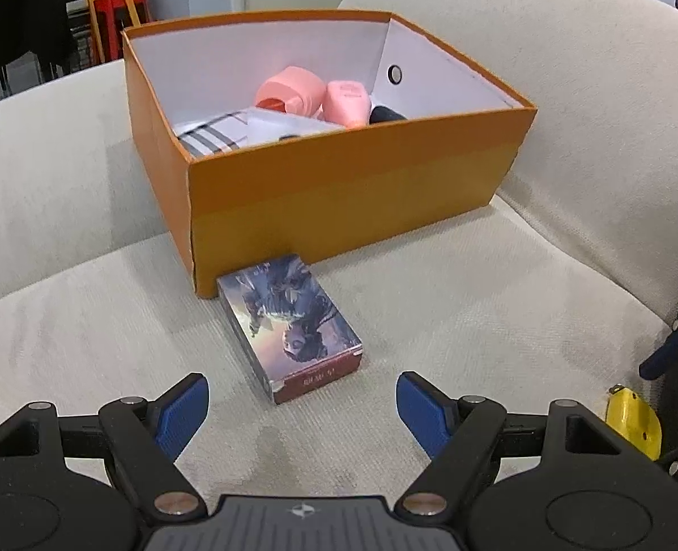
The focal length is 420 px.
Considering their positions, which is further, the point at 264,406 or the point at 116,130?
the point at 116,130

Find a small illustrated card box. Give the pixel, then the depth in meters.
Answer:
(295,324), 0.231 meters

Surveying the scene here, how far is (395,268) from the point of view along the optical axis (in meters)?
0.305

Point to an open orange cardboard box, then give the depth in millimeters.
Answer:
(346,185), 254 millimeters

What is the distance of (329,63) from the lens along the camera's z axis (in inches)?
16.73

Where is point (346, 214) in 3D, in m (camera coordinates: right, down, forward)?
(0.005, -0.040, 0.276)

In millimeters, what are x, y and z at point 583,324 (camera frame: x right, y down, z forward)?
(191, 37, 289)

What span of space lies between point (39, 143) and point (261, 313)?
303 mm

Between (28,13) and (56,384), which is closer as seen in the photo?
(56,384)

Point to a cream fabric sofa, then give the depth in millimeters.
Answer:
(46,298), 260 millimeters

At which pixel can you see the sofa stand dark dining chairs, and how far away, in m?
[0,26], 1.175 m

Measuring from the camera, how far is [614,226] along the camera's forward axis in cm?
35.3

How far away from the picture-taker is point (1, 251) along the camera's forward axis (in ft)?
0.943

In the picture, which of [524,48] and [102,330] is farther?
[524,48]

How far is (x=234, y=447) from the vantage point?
0.200 meters

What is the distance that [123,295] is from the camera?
269 mm

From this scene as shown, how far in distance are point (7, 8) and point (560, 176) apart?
2.134 m

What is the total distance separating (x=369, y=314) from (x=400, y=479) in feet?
0.360

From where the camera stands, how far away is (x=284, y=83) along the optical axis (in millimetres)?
349

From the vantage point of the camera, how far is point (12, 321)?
241 mm

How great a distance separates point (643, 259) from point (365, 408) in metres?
0.315
